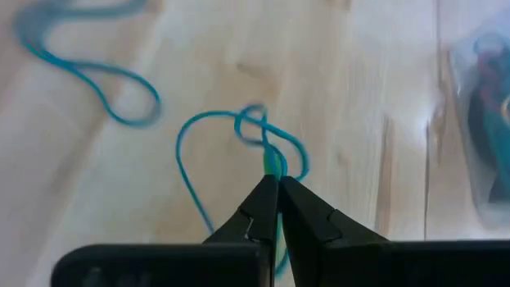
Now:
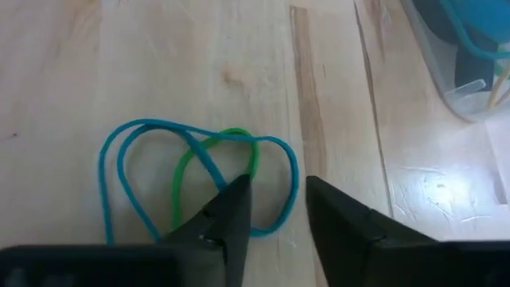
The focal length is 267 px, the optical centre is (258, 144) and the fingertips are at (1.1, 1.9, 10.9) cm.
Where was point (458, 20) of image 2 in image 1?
[497, 150]
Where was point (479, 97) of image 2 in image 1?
[505, 216]
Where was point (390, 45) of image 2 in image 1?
[446, 162]
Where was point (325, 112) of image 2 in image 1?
[394, 193]
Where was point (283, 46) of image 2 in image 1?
[375, 143]
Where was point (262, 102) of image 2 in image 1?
[357, 177]
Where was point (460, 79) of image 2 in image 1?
[493, 197]
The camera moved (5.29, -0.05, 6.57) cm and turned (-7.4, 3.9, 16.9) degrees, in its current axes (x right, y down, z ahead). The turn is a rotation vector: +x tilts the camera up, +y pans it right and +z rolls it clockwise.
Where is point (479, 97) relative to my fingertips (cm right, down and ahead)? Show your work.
Same point in image 1: (505, 216)
Lens distortion: small
With the camera's turn undone = (505, 216) rotated by (7.4, -3.9, -16.9) degrees = (476, 111)
Parallax in y = 111 − 97 = 14 px
Pixels from centre = 111 − 144 = -33 px
Depth = (focal length × move down − pixels from centre × move ahead) ÷ parallax = (267 × (-0.05) − (-33) × 6.57) ÷ 14 = (-13.35 − (-216.81)) ÷ 14 = 203.46 ÷ 14 = 14.5 cm
Right of the camera ≈ 12.2 cm
Down from the camera ≈ -2.6 cm
From the fingertips = (right, down, depth) − fingertips = (12.2, -2.6, 14.5) − (1.1, 1.9, 10.9) = (11.1, -4.5, 3.6) cm
If I closed now, would that point be between the fingertips? no
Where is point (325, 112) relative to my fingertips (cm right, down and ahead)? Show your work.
Same point in image 1: (394, 193)
Lens distortion: small
With the camera's turn undone = (394, 193) rotated by (7.4, -3.9, -16.9) degrees = (374, 120)
Parallax in x = 374 − 325 = 49 px
Pixels from centre = 374 − 258 = 116 px
Depth = (focal length × move right − pixels from centre × move ahead) ÷ parallax = (267 × 5.29 − 116 × 6.57) ÷ 49 = (1412.43 − 762.12) ÷ 49 = 650.31 ÷ 49 = 13.3 cm
Right of the camera = (x − centre x) × depth ÷ focal length = (325 − 258) × 13.3 ÷ 267 = 3.3 cm
Down from the camera = (y − centre y) × depth ÷ focal length = (112 − 144) × 13.3 ÷ 267 = -1.6 cm
From the fingertips = (right, down, depth) − fingertips = (3.3, -1.6, 13.3) − (1.1, 1.9, 10.9) = (2.2, -3.5, 2.4) cm
If I closed now, would that point be between the fingertips? no
